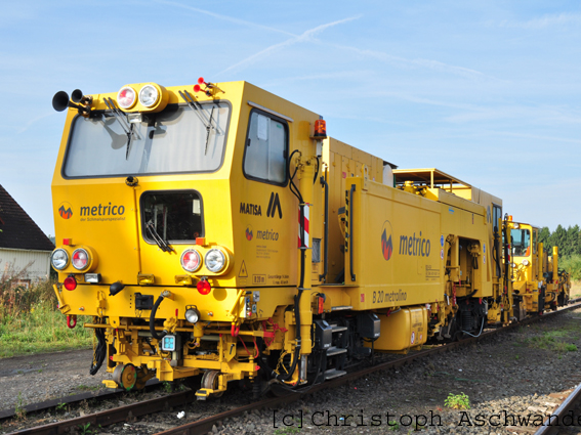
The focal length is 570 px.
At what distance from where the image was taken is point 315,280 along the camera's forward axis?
6.86m

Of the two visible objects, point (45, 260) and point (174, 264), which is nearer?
point (174, 264)

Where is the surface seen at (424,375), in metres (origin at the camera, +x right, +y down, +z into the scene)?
(2.21, 2.60, 9.50)

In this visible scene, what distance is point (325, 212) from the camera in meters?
7.45

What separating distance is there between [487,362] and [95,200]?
26.7 ft

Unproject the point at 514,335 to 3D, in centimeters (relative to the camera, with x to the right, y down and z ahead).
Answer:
(612, 321, 1571)

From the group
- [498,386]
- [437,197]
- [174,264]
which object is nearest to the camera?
[174,264]

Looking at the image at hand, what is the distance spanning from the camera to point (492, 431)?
6209 mm

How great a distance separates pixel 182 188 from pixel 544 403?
17.7 feet

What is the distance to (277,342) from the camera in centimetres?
635

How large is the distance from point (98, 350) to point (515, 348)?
9899 millimetres

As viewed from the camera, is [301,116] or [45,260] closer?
[301,116]

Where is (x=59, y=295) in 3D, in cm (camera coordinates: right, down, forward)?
(-263, 89, 655)

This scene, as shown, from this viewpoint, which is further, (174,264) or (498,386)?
(498,386)

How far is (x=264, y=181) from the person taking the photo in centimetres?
619

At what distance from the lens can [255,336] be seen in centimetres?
605

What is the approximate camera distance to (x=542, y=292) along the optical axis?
21.9 metres

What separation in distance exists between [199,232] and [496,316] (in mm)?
11394

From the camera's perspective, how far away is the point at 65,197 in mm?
6457

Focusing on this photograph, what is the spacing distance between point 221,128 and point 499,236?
11.4 m

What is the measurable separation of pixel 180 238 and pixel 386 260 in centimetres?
353

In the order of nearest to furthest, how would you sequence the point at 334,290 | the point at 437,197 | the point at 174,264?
the point at 174,264, the point at 334,290, the point at 437,197

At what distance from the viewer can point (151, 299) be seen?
6042 millimetres
